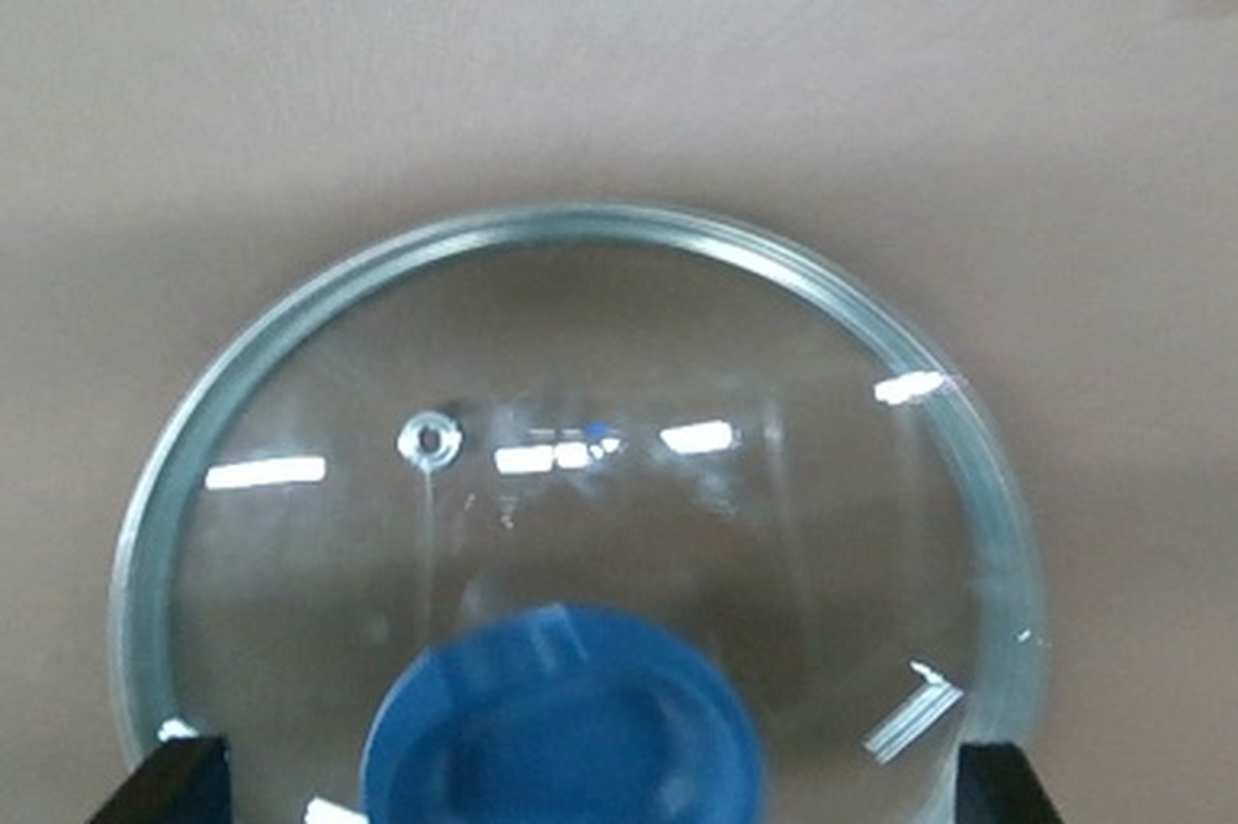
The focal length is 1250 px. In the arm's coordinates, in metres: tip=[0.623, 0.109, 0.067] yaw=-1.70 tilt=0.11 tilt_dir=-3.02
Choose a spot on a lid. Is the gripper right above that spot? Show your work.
Lid: at (578, 556)
Spot straight below the gripper: (611, 553)
Gap right in the picture ≈ -0.006 m
Gap up in the picture ≈ -0.001 m
Picture right, in the arm's axes = (cos(yaw), sin(yaw)) = (cos(-1.70), sin(-1.70)) = (-0.129, -0.992)
Picture up, in the arm's axes = (-sin(yaw), cos(yaw)) = (0.992, -0.129)
Move = gap right · picture right + gap up · picture up = -0.006 · (-0.129, -0.992) + (-0.001) · (0.992, -0.129) = (0.000, 0.006) m
Target = tip + move = (0.623, 0.109) + (0.000, 0.006) = (0.623, 0.115) m
Distance to move = √(0.000² + 0.006²) = 0.006 m
Lined up (within 0.02 m)? 0.006 < 0.02, so yes
